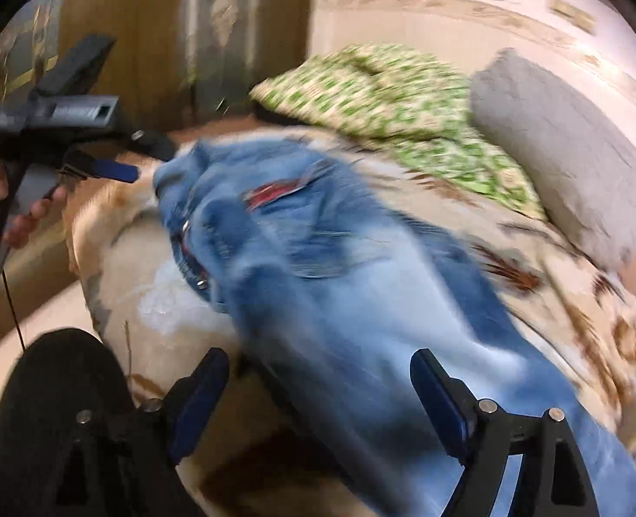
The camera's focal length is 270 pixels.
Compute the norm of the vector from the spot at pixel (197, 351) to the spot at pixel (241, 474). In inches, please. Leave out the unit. 3.5
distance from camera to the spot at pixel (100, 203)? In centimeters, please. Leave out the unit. 30.3
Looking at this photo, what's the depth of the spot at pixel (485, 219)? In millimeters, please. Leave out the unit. 352
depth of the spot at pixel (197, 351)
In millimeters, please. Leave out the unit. 164
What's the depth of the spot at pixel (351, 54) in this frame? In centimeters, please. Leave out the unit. 54.5
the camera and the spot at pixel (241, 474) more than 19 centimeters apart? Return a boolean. false
